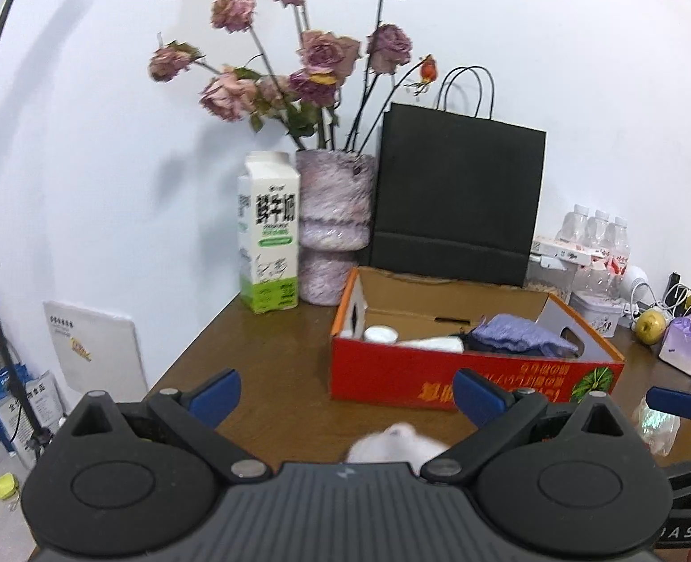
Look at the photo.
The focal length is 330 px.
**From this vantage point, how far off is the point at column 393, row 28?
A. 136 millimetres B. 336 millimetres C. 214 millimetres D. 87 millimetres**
B

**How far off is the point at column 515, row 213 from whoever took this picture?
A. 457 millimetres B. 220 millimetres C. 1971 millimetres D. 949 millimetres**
A

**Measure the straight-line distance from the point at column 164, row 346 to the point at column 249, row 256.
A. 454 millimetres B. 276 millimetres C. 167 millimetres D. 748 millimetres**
A

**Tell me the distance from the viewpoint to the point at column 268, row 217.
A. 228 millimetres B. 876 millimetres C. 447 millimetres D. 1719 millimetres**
C

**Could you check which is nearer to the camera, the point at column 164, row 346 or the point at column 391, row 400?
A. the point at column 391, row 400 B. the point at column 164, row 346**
A

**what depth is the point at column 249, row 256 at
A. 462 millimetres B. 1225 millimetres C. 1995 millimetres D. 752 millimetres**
A

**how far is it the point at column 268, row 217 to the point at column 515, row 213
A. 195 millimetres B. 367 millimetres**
B

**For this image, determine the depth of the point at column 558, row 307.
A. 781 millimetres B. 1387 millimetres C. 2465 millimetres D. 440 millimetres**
D

